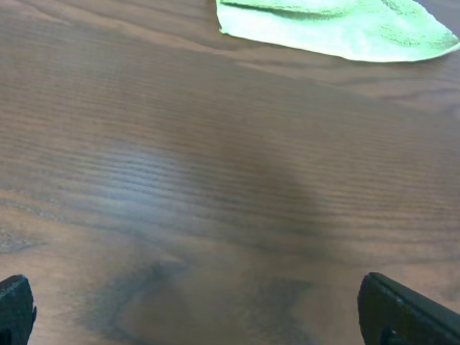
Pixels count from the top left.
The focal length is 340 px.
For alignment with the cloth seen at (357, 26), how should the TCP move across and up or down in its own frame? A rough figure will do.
The sideways and vertical offset from the gripper's axis to the cloth seen at (357, 26) is 7 inches right and 3 inches up.
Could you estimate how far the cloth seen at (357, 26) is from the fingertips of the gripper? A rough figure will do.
From the fingertips, the distance to the cloth comes to 14 inches.
